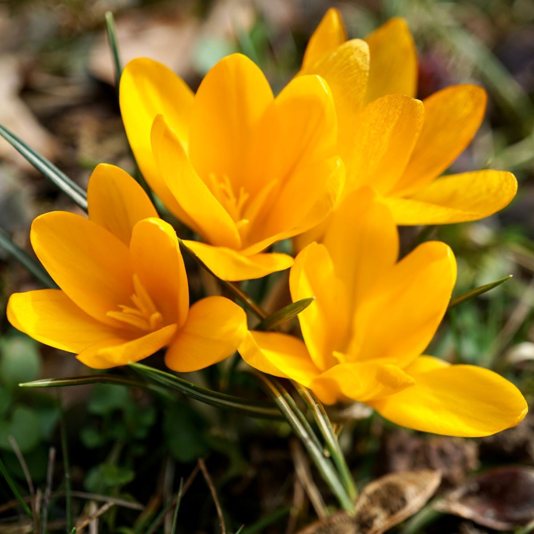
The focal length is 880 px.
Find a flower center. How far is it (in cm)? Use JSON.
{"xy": [139, 310], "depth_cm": 17.9}
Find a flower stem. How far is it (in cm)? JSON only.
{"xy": [329, 437], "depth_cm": 16.4}
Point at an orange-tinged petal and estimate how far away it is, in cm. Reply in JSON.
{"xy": [141, 114], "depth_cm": 17.9}
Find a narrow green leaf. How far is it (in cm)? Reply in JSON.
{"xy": [208, 394], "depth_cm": 17.1}
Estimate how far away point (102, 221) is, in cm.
17.4
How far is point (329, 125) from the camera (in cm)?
17.0
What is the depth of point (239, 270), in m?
0.159
